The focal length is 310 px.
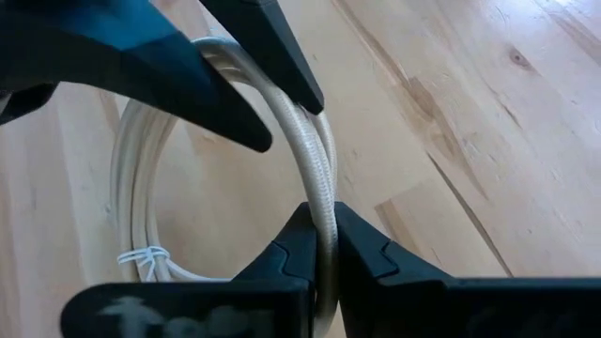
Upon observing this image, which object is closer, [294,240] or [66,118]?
[294,240]

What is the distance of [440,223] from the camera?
167mm

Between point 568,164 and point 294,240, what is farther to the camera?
point 568,164

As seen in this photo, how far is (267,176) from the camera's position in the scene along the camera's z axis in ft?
0.62

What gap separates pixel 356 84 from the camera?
0.667ft

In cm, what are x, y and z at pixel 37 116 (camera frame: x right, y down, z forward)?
(-20.4, -4.0, 23.4)

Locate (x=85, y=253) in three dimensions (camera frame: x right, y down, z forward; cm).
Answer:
(-13.5, 5.3, 19.0)

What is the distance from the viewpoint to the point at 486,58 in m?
0.20

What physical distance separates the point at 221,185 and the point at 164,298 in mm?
163

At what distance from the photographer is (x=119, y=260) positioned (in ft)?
0.48

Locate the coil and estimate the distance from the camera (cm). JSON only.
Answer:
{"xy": [319, 203], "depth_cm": 8.7}

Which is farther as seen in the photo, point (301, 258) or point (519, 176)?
point (519, 176)

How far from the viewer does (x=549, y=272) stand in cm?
15.2

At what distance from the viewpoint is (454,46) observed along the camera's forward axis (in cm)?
20.2

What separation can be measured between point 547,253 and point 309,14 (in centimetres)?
21.3

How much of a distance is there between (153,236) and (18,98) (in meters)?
0.08

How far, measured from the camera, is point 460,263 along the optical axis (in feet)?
0.52

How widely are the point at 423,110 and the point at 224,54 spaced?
136 mm
